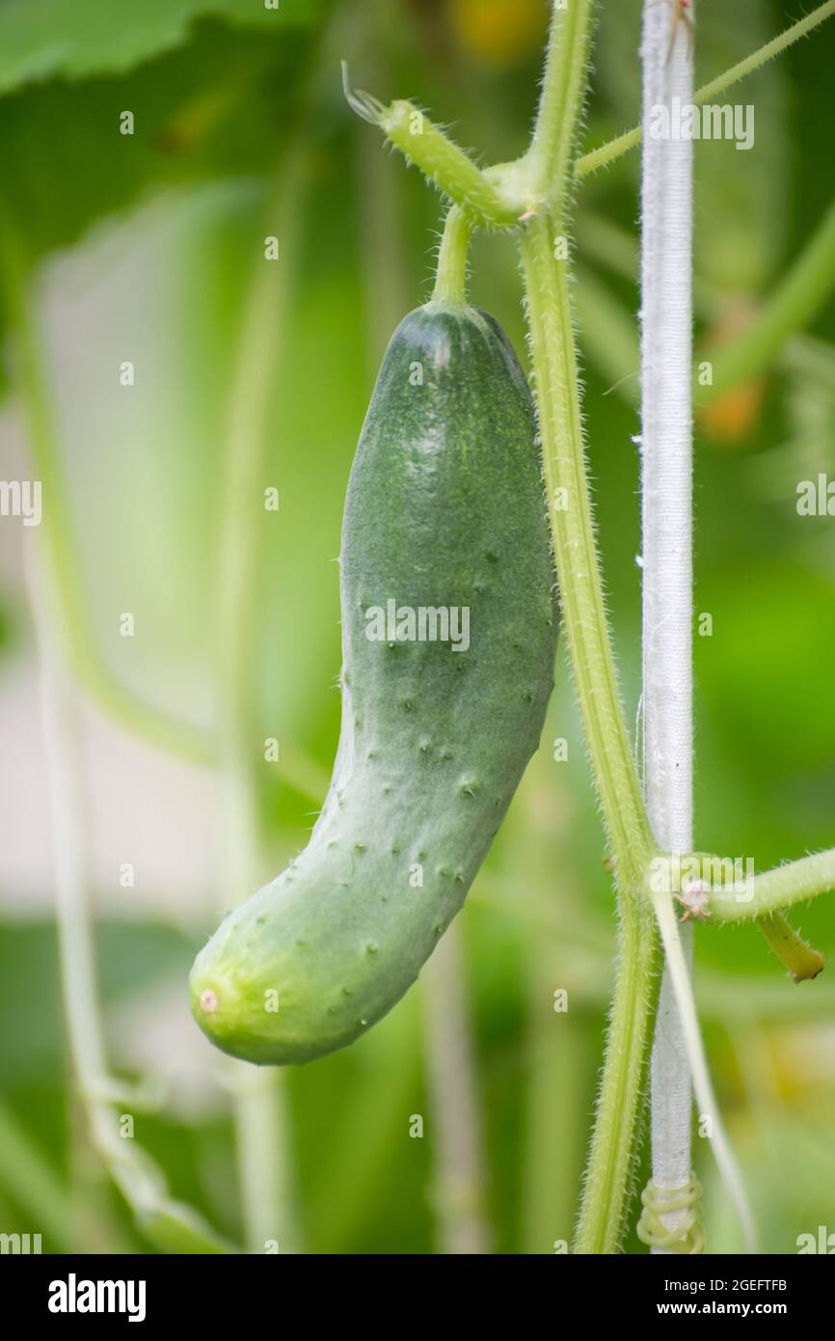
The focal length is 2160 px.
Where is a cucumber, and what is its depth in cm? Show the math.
Pixel: (405, 701)
Edges: (313, 1055), (501, 332)
Apparent size = √((501 − 313)² + (1055 − 332)²) = 747 px
Actual size ≈ 11.5 cm
Distance = focal length × actual size / apparent size = 2160 × 11.5 / 747 = 33.3 cm
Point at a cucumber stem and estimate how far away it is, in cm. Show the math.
Pixel: (602, 738)
Edges: (546, 215), (618, 1237)
Apparent size = √((618 − 546)² + (1237 − 215)²) = 1025 px
Actual size ≈ 15.6 cm
Distance = focal length × actual size / apparent size = 2160 × 15.6 / 1025 = 32.9 cm
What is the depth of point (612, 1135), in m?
0.334
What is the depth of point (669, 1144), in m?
0.332
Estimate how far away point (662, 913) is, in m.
0.322
